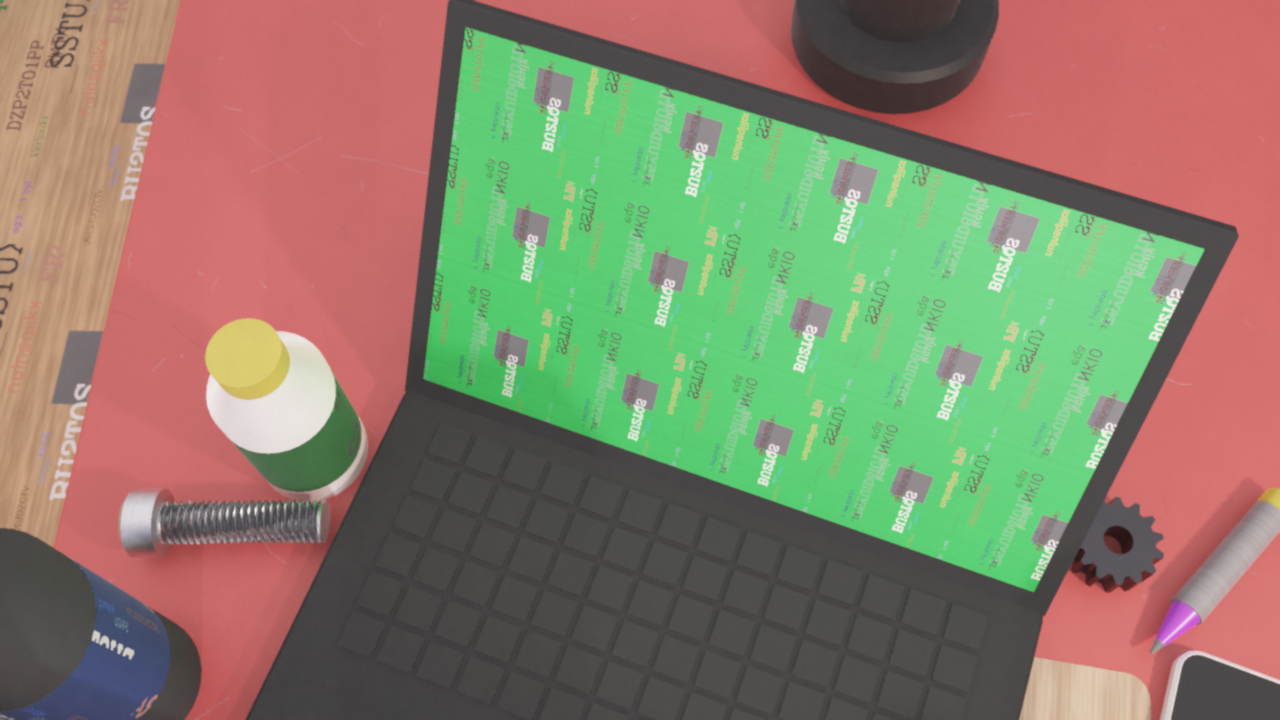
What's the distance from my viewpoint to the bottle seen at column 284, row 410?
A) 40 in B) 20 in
B
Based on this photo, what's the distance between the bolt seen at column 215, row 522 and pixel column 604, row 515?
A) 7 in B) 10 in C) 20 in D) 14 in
A
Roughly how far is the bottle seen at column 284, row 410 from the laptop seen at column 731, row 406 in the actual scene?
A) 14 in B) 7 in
B
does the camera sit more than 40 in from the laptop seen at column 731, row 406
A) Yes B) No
B
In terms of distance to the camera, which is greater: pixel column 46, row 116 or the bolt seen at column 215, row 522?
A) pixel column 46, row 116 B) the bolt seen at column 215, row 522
A
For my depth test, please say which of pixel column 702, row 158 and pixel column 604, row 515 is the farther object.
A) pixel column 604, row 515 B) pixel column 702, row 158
A
